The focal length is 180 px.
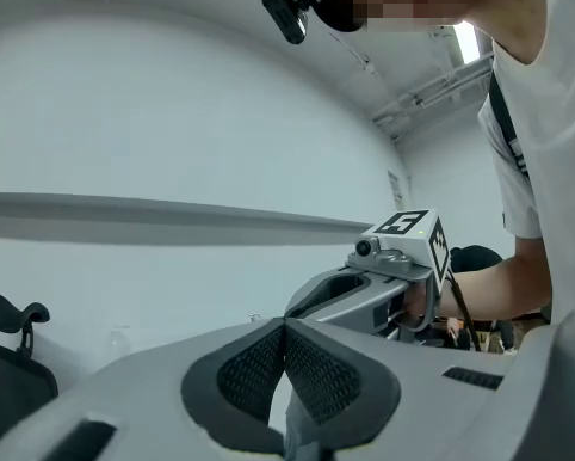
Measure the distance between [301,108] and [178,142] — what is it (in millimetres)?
999

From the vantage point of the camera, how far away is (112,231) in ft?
1.91

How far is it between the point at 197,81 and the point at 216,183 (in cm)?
64.5

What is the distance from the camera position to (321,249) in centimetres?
125.9

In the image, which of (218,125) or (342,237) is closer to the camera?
(218,125)

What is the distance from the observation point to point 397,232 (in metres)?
0.18

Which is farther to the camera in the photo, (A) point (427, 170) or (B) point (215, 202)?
(A) point (427, 170)

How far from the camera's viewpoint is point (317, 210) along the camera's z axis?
3.646ft

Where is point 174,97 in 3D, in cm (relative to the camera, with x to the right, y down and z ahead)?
(-55.2, -66.5, 69.2)

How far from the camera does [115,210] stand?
1.956 feet

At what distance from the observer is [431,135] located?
2112mm

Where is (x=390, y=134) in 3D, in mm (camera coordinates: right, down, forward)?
(1579, -1471, 2391)

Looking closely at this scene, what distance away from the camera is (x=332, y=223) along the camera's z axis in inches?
52.87

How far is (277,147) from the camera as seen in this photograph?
1.02 m

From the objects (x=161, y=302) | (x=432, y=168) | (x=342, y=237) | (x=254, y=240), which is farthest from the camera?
(x=432, y=168)

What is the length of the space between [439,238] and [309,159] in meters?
1.13

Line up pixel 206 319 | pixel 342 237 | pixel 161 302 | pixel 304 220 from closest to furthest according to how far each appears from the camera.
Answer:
1. pixel 161 302
2. pixel 206 319
3. pixel 304 220
4. pixel 342 237

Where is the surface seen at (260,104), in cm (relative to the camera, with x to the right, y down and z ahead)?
(-16.6, -80.6, 101.9)

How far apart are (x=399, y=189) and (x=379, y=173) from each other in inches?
21.44

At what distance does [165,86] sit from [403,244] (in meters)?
1.15

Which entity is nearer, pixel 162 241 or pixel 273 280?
pixel 162 241

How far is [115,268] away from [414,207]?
3.23 meters

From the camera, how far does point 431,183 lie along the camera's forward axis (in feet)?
7.22
